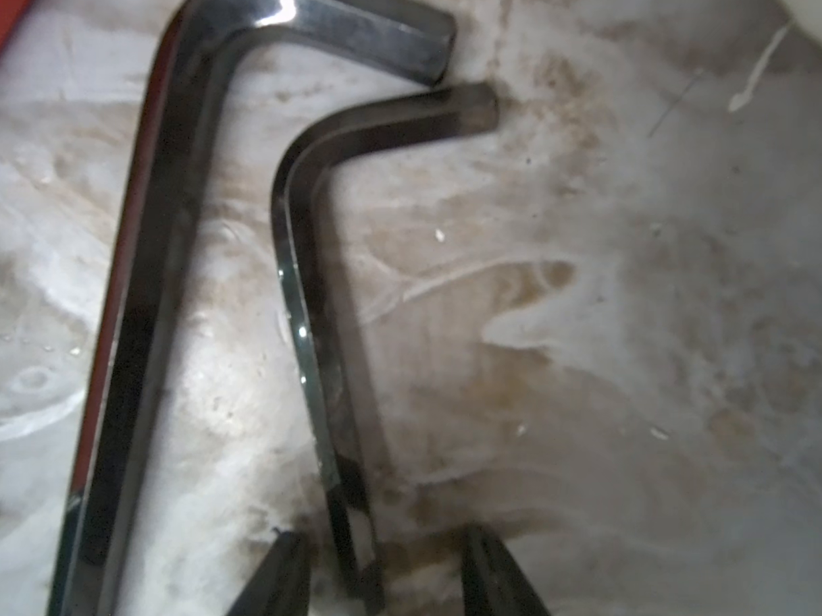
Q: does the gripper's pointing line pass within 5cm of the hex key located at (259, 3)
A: no
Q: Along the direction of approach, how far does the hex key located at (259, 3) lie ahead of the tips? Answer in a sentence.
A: The hex key located at (259, 3) is 2.5cm ahead.
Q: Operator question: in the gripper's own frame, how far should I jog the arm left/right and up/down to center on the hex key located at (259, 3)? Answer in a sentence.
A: It's 2.2cm left and 9.4cm up.
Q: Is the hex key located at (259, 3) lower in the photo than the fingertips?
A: No.
